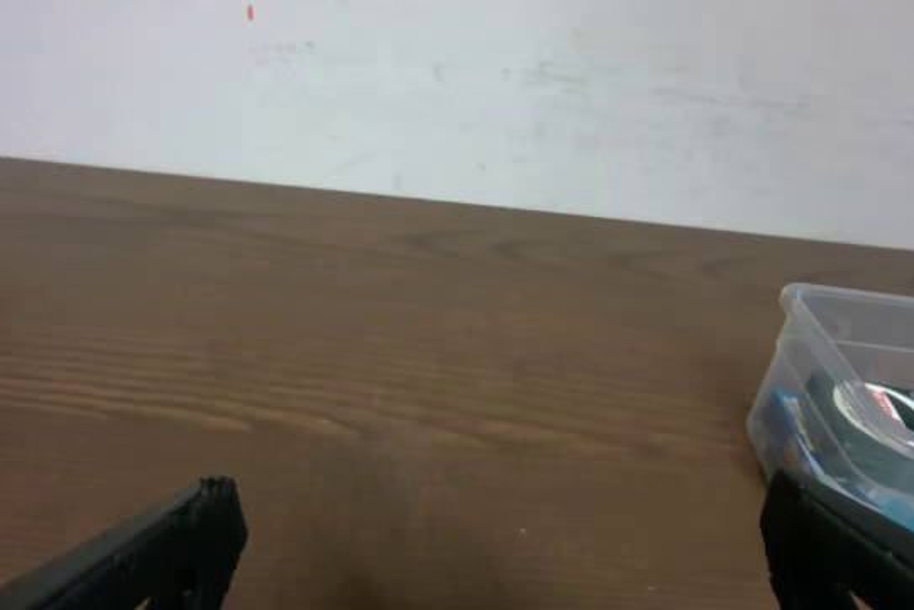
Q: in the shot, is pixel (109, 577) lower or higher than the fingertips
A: Lower.
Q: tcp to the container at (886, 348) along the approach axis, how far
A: Approximately 21.9 cm.
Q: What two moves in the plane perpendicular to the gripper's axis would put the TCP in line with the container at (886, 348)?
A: 24.2 cm right; 9.8 cm down.
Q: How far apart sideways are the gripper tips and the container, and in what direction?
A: 24.2 cm right.
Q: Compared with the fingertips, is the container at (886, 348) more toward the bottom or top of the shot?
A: Top.
